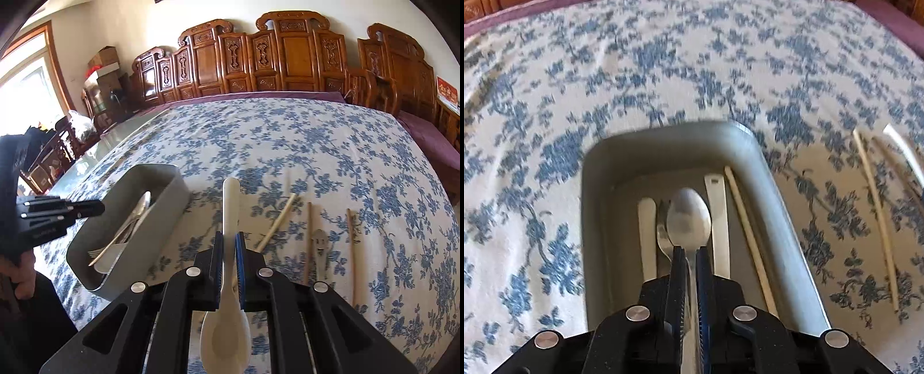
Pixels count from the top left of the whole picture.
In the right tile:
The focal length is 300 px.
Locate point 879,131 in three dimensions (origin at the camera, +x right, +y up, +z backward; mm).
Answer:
(220, 65, -296)

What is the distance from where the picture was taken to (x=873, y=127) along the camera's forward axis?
0.981 feet

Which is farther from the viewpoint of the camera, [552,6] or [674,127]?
[552,6]

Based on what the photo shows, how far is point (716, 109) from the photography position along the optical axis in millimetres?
304

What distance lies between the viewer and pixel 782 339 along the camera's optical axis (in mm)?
65

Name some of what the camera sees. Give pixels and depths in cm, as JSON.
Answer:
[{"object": "grey tray", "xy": [596, 201], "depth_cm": 20.1}, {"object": "metal spoon", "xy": [689, 221], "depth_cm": 18.8}, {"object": "pale chopstick", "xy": [752, 240], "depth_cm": 21.1}]

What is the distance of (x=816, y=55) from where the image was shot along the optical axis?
389 millimetres

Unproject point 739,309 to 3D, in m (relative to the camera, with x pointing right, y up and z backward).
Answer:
(0.013, -0.035, -0.080)

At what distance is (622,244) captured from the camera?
8.31 inches

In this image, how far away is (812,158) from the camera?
26.6 centimetres

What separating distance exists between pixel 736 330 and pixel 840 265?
0.168 metres

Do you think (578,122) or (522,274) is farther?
(578,122)

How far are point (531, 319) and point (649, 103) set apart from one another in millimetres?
239

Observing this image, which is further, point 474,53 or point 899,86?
point 474,53

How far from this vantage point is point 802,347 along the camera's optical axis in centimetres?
6.9

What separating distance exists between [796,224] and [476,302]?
0.880 feet

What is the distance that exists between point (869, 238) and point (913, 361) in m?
0.116

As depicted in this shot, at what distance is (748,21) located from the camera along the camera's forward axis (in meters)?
0.451
